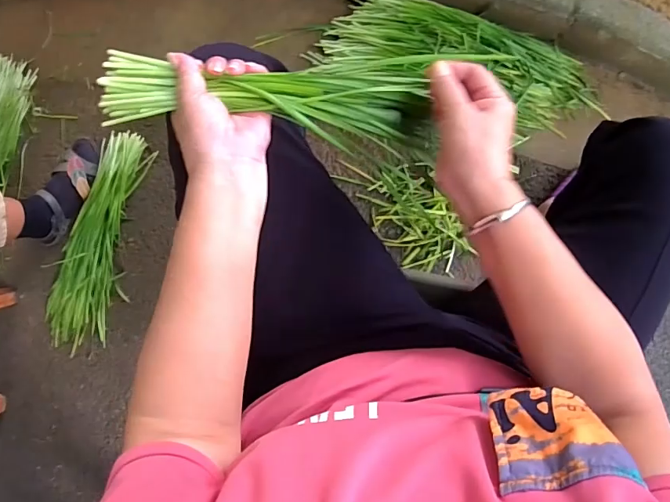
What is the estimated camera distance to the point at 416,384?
328 mm

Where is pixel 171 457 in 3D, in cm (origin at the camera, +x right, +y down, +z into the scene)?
(-9.6, 12.2, 25.6)

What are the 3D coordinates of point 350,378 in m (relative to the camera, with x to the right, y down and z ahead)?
(0.012, 0.093, 0.347)

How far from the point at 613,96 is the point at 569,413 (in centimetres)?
85.0

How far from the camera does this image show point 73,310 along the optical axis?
86.8 centimetres

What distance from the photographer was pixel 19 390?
0.929 metres

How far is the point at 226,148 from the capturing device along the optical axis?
13.16 inches

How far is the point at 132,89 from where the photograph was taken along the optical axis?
0.353 m

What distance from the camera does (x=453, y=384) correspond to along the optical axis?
32.2 cm

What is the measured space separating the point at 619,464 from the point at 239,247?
27.7 centimetres

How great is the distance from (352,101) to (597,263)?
256 mm

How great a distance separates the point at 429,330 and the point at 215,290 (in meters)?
0.180

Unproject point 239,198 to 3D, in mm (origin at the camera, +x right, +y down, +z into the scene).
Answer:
(-67, -38, 336)

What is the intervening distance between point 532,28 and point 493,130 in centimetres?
61.3

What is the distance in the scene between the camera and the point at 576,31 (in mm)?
724

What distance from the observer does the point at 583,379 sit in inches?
11.35

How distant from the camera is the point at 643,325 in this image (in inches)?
15.48
